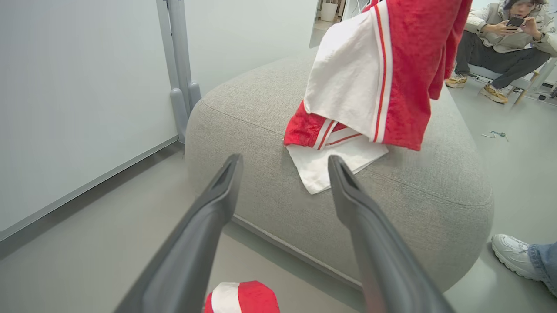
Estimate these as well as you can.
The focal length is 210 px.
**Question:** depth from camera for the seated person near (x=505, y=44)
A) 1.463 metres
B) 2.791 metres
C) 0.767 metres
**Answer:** A) 1.463 metres

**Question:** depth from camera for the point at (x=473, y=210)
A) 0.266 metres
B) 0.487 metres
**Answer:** A) 0.266 metres

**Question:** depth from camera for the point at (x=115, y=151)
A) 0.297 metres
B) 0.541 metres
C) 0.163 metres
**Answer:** B) 0.541 metres

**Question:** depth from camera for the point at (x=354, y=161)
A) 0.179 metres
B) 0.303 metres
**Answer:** B) 0.303 metres

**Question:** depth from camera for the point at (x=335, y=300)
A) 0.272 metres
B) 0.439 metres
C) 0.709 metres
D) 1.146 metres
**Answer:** B) 0.439 metres

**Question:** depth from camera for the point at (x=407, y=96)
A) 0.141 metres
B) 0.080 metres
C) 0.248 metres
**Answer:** C) 0.248 metres

